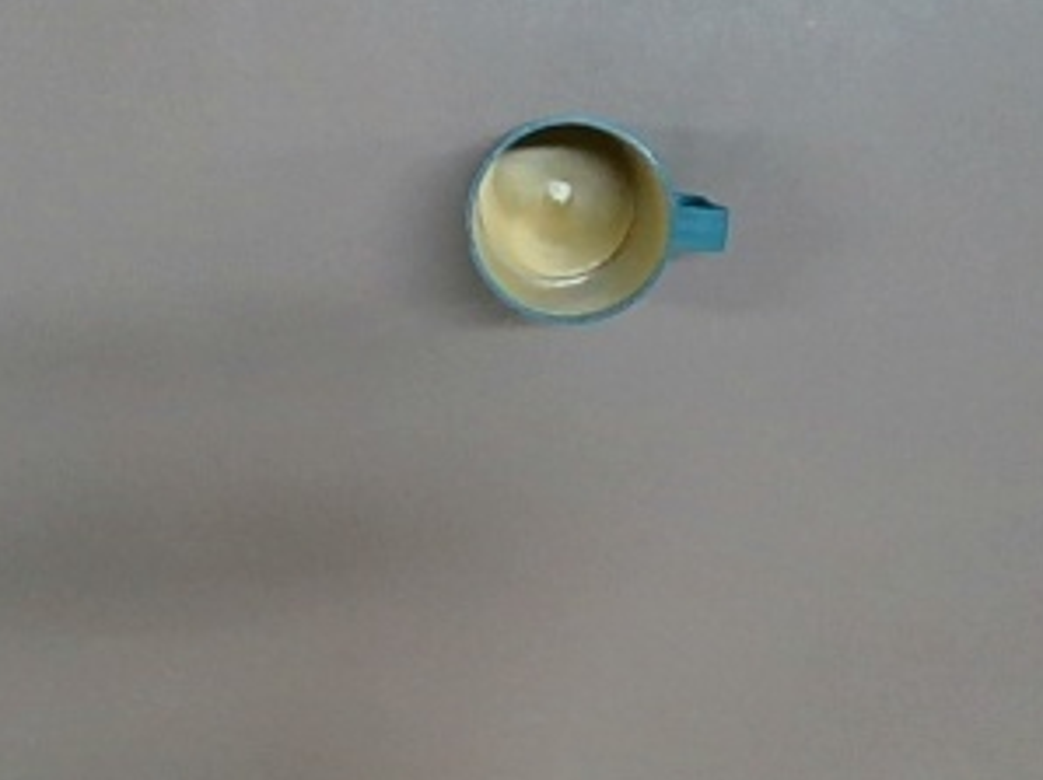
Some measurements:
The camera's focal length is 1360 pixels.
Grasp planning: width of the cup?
Close to 9.0 centimeters.
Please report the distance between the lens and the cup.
Around 61.5 centimeters.
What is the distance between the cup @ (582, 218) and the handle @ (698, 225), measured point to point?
My estimate is 5.3 centimeters.
